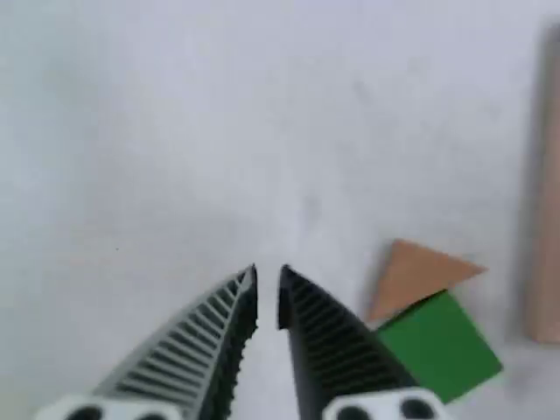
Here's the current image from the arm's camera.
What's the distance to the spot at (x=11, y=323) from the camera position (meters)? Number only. 0.18
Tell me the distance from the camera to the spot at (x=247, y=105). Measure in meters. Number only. 0.16
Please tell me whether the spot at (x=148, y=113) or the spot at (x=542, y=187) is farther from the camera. spot at (x=148, y=113)
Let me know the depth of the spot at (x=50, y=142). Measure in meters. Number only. 0.18
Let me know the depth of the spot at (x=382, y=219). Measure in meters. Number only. 0.15
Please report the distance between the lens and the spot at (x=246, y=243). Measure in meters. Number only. 0.16
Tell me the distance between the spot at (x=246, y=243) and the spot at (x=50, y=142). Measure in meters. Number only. 0.10
